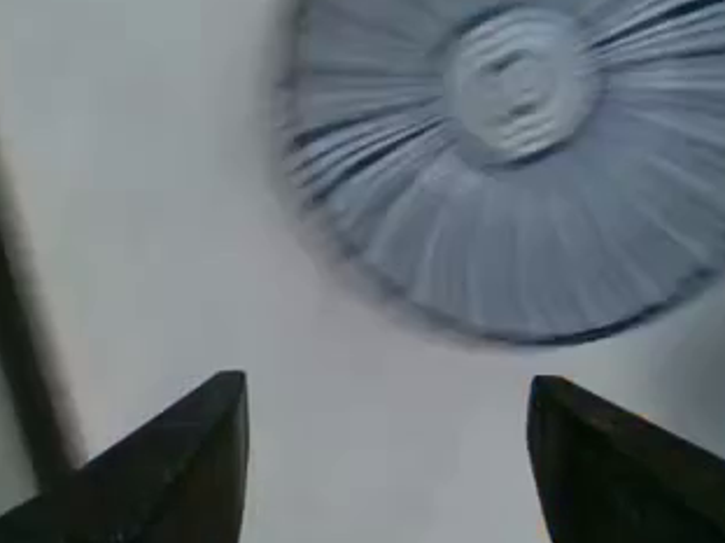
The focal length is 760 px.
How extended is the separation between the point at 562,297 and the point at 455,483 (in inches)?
3.53

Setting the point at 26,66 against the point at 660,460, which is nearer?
the point at 660,460

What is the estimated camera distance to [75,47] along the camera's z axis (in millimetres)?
229

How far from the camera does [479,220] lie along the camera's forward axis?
23.7cm

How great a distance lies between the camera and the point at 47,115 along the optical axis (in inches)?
9.21

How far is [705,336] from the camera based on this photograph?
0.237 meters

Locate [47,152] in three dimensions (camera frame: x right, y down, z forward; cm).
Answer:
(-10.2, -3.8, 23.7)

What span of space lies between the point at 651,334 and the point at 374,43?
0.409 ft

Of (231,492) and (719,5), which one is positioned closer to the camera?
(231,492)

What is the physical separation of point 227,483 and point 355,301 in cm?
16.5

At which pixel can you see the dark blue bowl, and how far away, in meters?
(546, 87), 0.238 meters

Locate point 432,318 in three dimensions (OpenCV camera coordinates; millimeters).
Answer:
(22, 15, 246)

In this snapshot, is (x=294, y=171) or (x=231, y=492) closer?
(x=231, y=492)

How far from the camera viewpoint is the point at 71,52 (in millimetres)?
229

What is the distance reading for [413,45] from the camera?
0.232m

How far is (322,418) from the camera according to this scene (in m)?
0.267

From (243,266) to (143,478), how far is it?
0.182m

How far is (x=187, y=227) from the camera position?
9.68 inches
